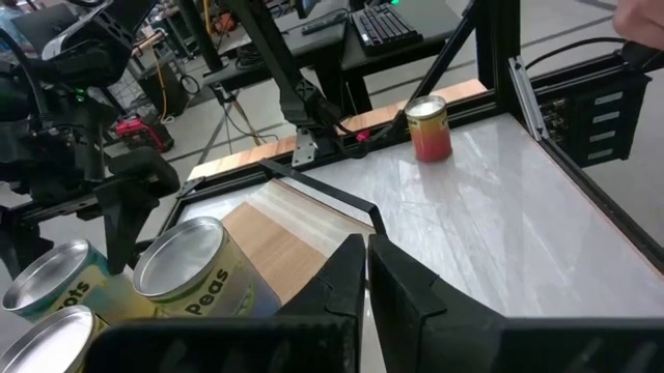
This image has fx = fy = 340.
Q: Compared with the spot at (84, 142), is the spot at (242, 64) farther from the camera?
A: yes
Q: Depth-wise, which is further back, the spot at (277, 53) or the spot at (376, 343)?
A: the spot at (277, 53)
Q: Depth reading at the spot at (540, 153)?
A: 52.9 cm
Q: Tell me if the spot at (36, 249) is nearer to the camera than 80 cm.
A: yes
